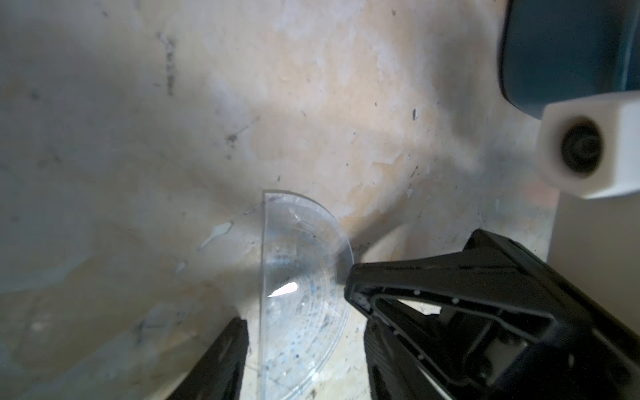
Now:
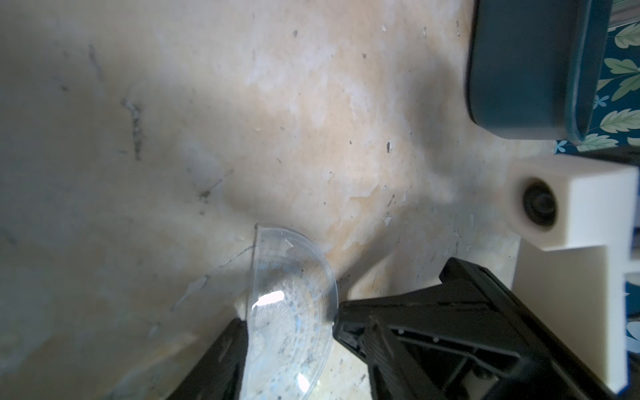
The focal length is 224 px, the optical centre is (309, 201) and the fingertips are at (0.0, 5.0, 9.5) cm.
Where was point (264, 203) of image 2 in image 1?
[287, 156]
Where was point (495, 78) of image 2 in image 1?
[530, 49]
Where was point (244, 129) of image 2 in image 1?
[271, 77]
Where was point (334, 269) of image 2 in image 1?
[353, 235]
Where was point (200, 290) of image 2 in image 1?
[224, 234]
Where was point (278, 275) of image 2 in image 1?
[295, 233]
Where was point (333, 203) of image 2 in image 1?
[355, 166]
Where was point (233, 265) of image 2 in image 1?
[256, 214]
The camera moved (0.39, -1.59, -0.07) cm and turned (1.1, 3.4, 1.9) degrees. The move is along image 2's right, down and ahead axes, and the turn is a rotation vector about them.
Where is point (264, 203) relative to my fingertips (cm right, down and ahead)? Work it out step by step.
Match in image 1: (287, 156)
Lens distortion: small
Without the rotation = (287, 156) rotated by (-1.1, -3.4, -1.9) degrees = (272, 161)
Shift in y = 161 - 203 = -42 px
Pixels from centre = 161 - 201 = -40 px
Depth = (focal length · move down - pixels from centre · move ahead) / shift = (224 · (-1.59) - (-40) · (-0.07)) / (-42) = (-356.16 - 2.8) / (-42) = -358.96 / (-42) = 8.5 cm
Right of the camera = (x - centre x) · depth / focal length = (264 - 309) · 8.5 / 224 = -1.7 cm
Down from the camera = (y - centre y) · depth / focal length = (203 - 201) · 8.5 / 224 = 0.1 cm
Offset = (right, down, depth) - fingertips = (-1.7, 0.1, 8.5) - (0.0, 5.0, 9.5) = (-1.7, -4.9, -1.0) cm
Between the fingers? no
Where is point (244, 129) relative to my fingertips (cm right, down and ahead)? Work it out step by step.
Match in image 1: (271, 77)
Lens distortion: small
Without the rotation = (271, 77) rotated by (-1.1, -3.4, -1.9) degrees = (254, 83)
Shift in y = 83 - 129 = -46 px
Pixels from centre = 83 - 201 = -118 px
Depth = (focal length · move down - pixels from centre · move ahead) / shift = (224 · (-1.59) - (-118) · (-0.07)) / (-46) = (-356.16 - 8.26) / (-46) = -364.42 / (-46) = 7.9 cm
Right of the camera = (x - centre x) · depth / focal length = (244 - 309) · 7.9 / 224 = -2.3 cm
Down from the camera = (y - centre y) · depth / focal length = (129 - 201) · 7.9 / 224 = -2.5 cm
Offset = (right, down, depth) - fingertips = (-2.3, -2.5, 7.9) - (0.0, 5.0, 9.5) = (-2.3, -7.5, -1.6) cm
Between the fingers? no
